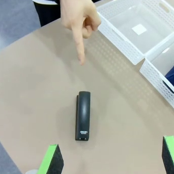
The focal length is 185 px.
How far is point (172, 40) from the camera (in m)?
0.60
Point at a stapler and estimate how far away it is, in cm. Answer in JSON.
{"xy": [83, 115], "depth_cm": 42.2}
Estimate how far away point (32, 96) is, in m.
0.47
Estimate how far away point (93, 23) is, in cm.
41.9
